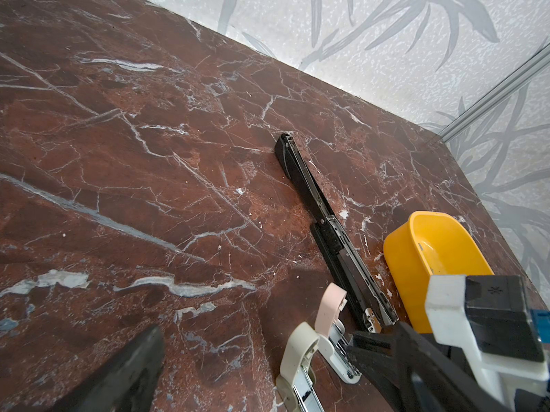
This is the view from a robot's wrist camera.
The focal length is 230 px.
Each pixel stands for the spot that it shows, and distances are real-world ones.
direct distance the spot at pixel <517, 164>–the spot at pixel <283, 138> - 758 mm
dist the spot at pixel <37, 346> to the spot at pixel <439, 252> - 523 mm
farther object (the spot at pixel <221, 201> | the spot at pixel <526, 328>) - The spot at pixel <221, 201>
